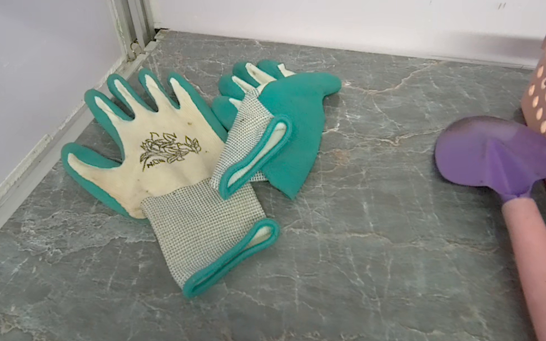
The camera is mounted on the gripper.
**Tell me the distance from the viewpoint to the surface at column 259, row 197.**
0.268 meters

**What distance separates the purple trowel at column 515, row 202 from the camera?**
0.233 meters

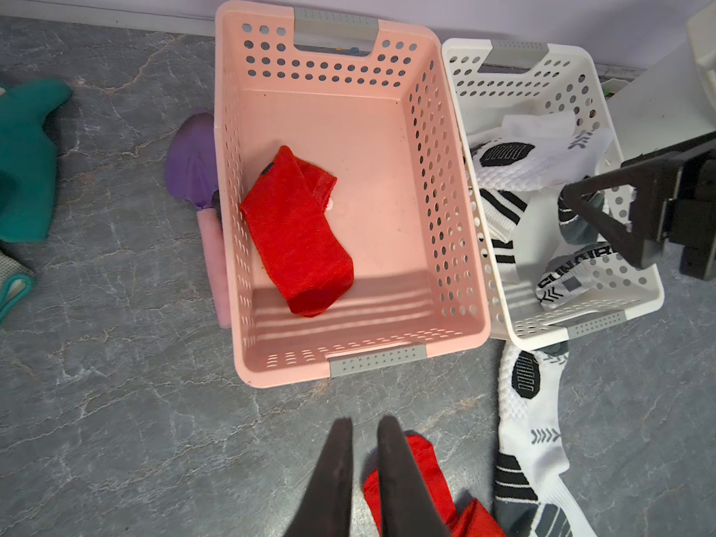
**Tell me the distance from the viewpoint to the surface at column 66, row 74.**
0.289 meters

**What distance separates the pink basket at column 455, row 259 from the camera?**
0.301 meters

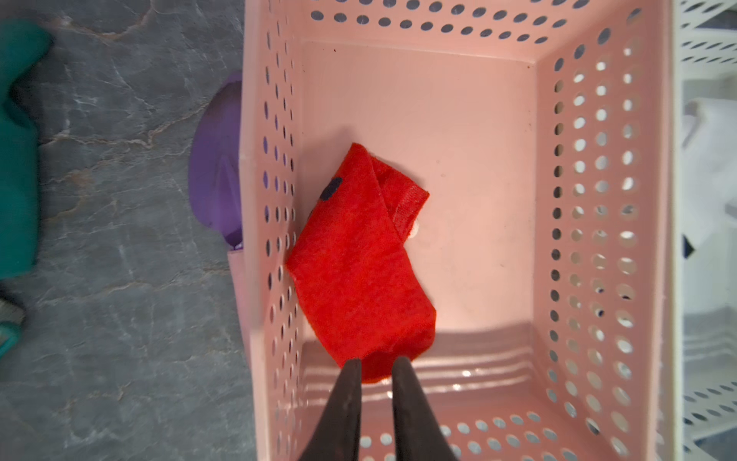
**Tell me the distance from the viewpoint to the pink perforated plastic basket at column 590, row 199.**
0.173 meters

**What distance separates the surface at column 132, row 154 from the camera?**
0.174 meters

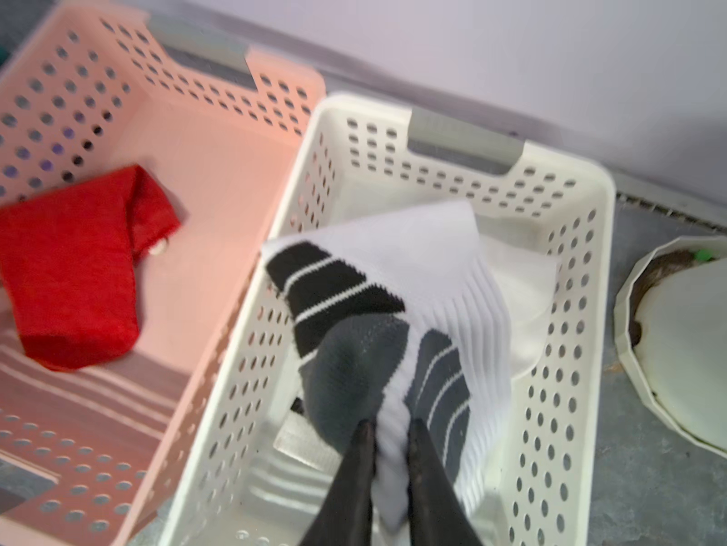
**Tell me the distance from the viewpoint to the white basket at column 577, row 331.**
0.193 meters

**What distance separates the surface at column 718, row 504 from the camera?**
0.219 meters

